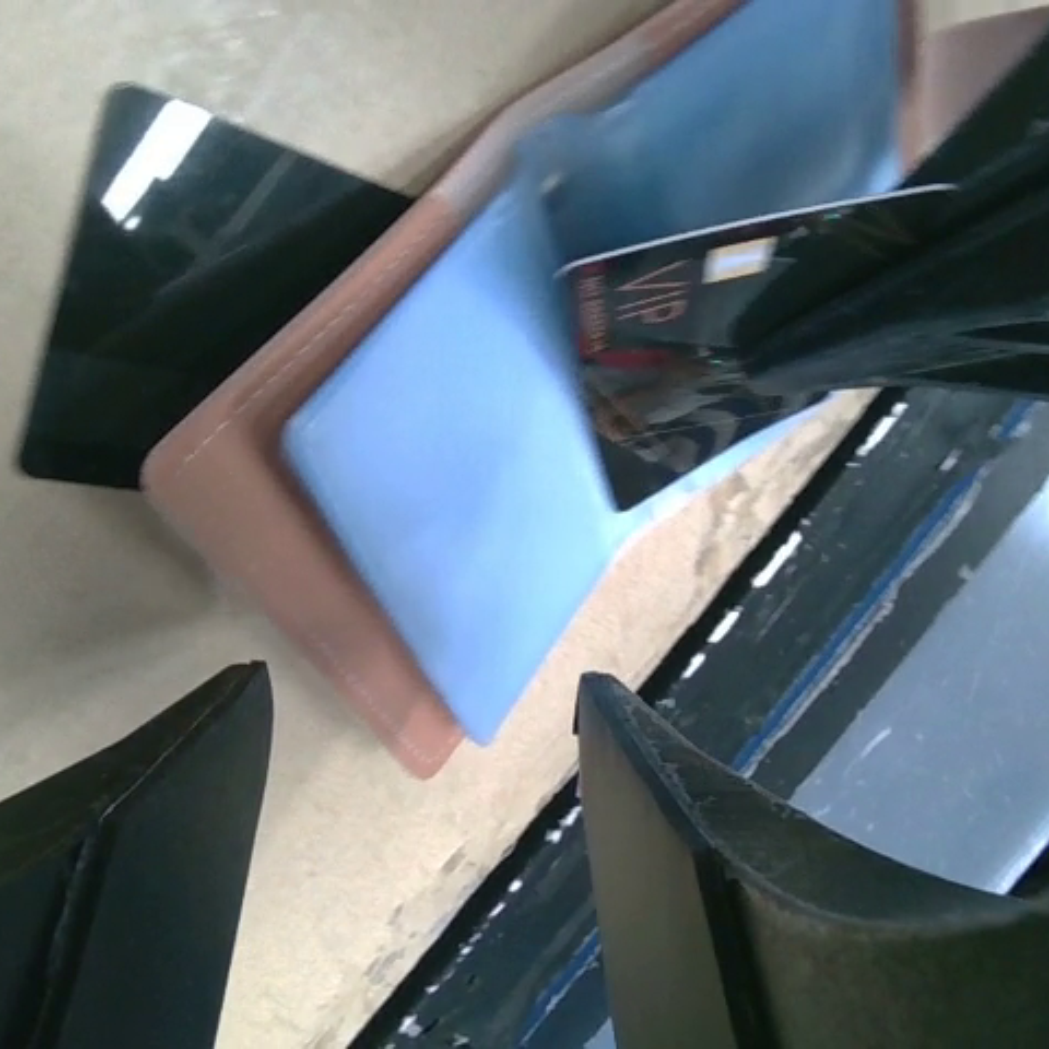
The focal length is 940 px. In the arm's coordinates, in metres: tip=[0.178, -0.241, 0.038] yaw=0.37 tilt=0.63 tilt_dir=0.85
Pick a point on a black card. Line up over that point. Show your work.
Black card: at (221, 224)
Where the gripper would land: (366, 626)
Gap right in the image ≈ -0.013 m
Gap up in the image ≈ 0.067 m
Image right, in the arm's axes = (cos(yaw), sin(yaw)) = (cos(0.37), sin(0.37)) = (0.932, 0.362)
Image up, in the arm's axes = (-sin(yaw), cos(yaw)) = (-0.362, 0.932)
Move = gap right × image right + gap up × image up = -0.013 × (0.932, 0.362) + 0.067 × (-0.362, 0.932) = (-0.036, 0.058) m
Target = tip + move = (0.178, -0.241) + (-0.036, 0.058) = (0.142, -0.183) m
Distance to move = √((-0.036)² + 0.058²) = 0.068 m
Lined up to begin with (within 0.02 m)? 0.068 ≥ 0.02, so no
